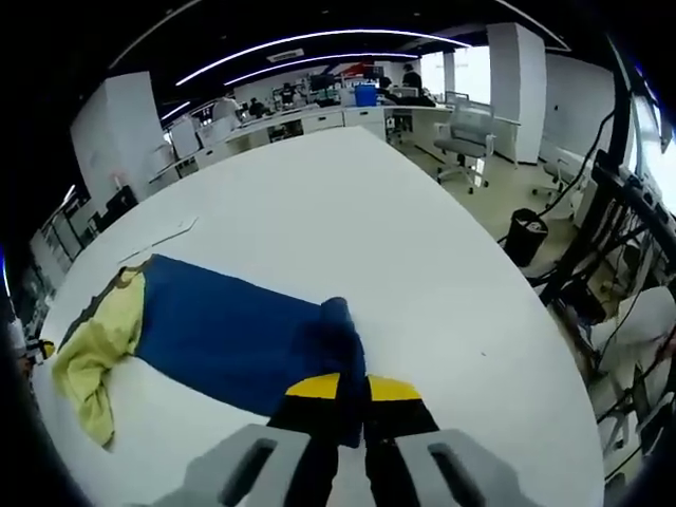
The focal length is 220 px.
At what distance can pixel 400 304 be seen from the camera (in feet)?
0.58

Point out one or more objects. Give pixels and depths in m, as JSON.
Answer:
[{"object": "black bin", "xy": [525, 227], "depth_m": 0.990}, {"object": "blue sleeve", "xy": [227, 333], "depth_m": 0.165}, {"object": "strip", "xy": [158, 243], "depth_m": 0.329}, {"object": "office chair", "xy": [465, 132], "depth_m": 1.701}]

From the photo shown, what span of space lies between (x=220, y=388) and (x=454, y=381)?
172 millimetres

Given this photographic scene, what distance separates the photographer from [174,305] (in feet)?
0.64

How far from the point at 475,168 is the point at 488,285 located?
2732 mm

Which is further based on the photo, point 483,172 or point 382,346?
point 483,172

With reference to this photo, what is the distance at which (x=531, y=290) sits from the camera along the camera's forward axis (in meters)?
0.17

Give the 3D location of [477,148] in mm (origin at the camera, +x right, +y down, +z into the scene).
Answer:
(1236, -1175, 1637)

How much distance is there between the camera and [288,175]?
1.369ft

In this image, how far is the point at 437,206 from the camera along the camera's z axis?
0.28 meters

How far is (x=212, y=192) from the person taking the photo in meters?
0.45

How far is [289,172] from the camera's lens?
16.94 inches

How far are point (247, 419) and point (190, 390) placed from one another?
0.200ft

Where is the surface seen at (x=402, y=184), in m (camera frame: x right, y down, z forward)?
(0.087, -0.139, 0.330)

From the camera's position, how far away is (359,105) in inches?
69.05

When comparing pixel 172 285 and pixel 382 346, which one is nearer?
pixel 382 346

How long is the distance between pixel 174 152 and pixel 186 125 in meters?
0.40

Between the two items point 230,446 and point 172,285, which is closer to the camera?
point 230,446
